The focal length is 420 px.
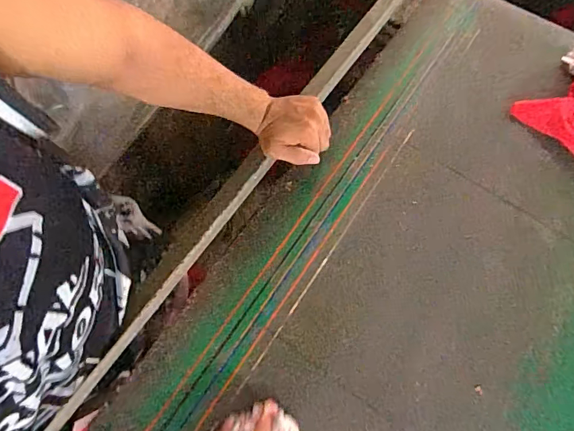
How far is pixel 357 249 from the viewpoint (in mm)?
583

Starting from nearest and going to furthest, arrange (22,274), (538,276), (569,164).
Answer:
(22,274) → (538,276) → (569,164)

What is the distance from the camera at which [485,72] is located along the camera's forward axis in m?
0.69

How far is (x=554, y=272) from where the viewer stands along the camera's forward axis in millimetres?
551

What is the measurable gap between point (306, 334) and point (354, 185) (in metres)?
0.23

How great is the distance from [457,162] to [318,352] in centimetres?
35.3

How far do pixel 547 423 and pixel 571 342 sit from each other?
10.9cm

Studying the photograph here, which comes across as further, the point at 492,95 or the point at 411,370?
the point at 492,95

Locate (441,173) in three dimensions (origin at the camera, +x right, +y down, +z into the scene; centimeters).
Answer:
(23.5, -6.3, 61.8)

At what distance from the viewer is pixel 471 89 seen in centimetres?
68.3

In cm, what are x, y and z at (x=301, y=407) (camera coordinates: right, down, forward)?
(1.8, 23.0, 49.8)

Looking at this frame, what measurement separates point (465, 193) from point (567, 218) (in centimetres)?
14.8

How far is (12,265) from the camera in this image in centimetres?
25.3

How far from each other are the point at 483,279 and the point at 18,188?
1.751 ft

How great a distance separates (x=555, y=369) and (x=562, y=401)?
0.04m

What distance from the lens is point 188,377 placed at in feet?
1.71

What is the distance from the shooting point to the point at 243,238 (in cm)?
59.9

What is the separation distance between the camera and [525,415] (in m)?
0.49

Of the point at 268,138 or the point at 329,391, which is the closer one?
the point at 329,391

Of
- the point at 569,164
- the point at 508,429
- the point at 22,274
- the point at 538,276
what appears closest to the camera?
the point at 22,274

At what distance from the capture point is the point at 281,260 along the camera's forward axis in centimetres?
57.5

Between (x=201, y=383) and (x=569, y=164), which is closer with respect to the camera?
(x=201, y=383)

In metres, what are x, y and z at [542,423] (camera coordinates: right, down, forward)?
(0.309, 0.252, 0.487)
